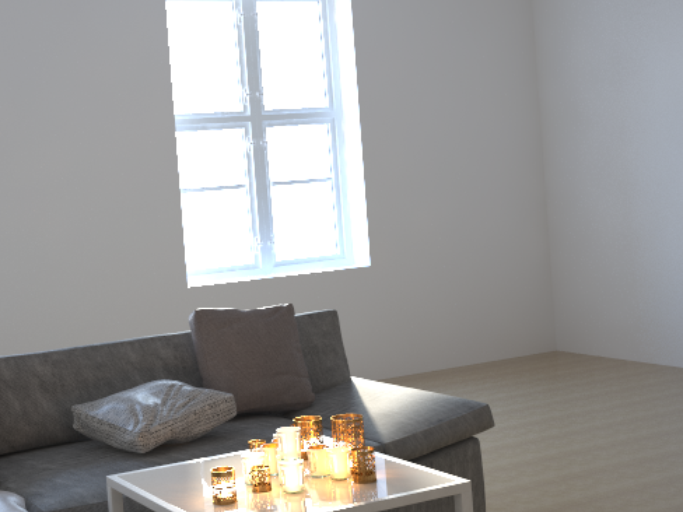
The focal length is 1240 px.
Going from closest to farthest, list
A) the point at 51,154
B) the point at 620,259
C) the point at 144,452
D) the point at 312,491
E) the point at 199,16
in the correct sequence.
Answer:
the point at 312,491, the point at 144,452, the point at 51,154, the point at 199,16, the point at 620,259

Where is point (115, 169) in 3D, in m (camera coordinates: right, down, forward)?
(-1.23, -0.47, 6.67)

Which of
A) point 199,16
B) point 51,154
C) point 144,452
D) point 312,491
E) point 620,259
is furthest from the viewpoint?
point 620,259

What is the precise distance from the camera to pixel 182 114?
280 inches

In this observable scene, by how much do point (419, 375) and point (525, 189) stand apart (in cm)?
144

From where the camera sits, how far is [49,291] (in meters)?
6.50

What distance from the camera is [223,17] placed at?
7249mm

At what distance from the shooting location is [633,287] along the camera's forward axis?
7586 mm

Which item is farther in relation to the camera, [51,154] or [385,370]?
[385,370]

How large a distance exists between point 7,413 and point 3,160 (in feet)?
8.50

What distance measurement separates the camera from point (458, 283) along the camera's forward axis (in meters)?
7.84

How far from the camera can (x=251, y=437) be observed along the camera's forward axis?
13.0ft

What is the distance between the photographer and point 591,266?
7.88 m

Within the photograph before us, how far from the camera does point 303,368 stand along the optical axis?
4.47 metres

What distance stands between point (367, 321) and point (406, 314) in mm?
282

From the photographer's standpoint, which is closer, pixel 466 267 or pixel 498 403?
pixel 498 403

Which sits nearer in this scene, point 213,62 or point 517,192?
point 213,62

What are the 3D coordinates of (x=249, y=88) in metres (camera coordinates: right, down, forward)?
(-0.54, -0.99, 7.30)

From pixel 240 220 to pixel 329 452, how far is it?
4.31 metres

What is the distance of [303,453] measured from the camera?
11.0 ft

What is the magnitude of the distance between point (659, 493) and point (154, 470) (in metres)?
2.18

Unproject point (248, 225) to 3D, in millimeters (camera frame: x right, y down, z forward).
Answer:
(-555, -180, 7368)

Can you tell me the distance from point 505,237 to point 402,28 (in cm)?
150
